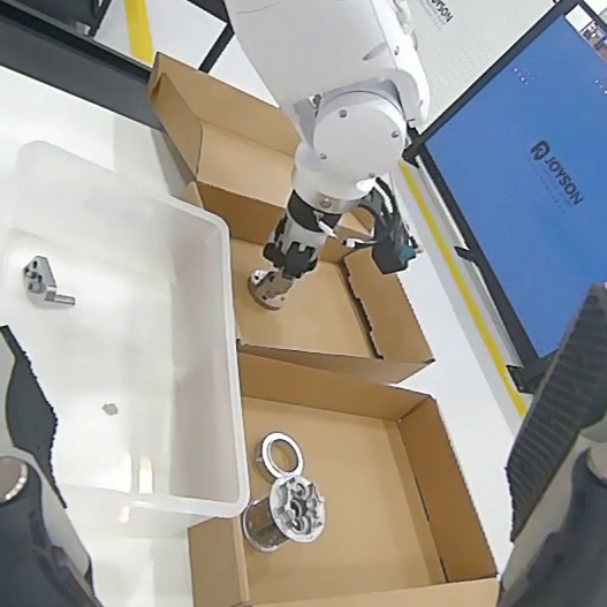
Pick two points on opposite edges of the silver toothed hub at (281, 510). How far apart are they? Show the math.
Actual span: about 4.9 cm
Endpoints: (275, 481), (289, 541)
Span in pixels = sqrt((289 - 275)^2 + (541 - 481)^2) = 62 px
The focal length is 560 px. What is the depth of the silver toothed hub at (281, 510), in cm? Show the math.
Depth = focal length * actual span / span in pixels = 560 * 4.9 / 62 = 44.3 cm
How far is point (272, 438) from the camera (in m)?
0.536
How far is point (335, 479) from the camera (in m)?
0.578
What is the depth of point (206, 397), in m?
0.476
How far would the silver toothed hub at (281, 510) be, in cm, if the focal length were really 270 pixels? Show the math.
Depth = focal length * actual span / span in pixels = 270 * 4.9 / 62 = 21.3 cm
